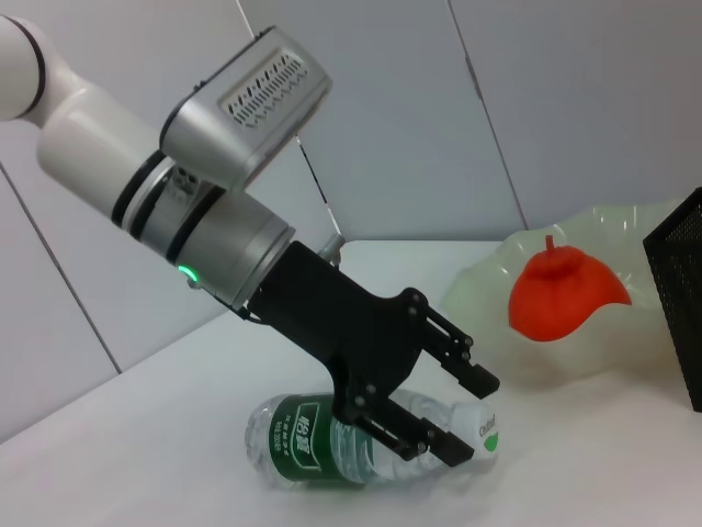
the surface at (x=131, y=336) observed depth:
913 mm
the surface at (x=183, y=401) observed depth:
716 mm
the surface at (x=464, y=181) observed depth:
803 mm
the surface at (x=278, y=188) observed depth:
1029 mm
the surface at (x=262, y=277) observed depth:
336 mm
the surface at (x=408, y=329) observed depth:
356 mm
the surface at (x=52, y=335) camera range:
860 mm
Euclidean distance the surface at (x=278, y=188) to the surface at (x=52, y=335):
380 mm
